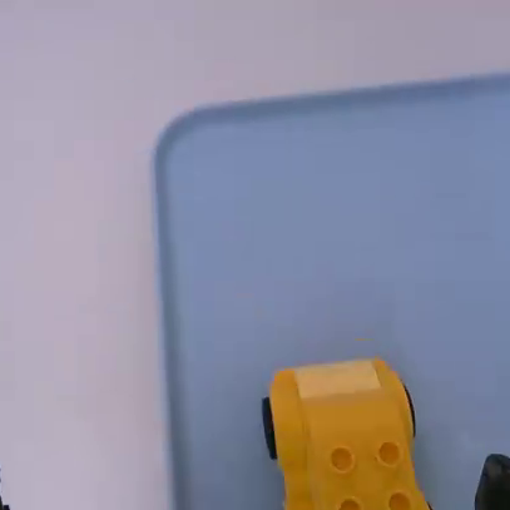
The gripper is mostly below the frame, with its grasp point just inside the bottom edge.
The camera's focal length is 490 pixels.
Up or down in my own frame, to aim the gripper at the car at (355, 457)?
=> down
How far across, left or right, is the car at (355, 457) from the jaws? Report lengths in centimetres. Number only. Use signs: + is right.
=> 4.0
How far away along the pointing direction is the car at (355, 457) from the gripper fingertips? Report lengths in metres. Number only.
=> 0.059
